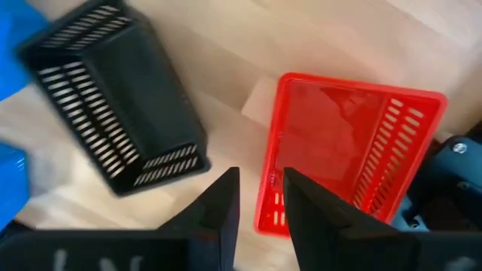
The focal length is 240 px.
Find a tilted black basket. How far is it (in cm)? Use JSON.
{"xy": [113, 98], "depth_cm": 24.7}
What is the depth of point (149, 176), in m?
0.234
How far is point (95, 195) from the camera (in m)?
0.313
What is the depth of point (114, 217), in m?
0.324
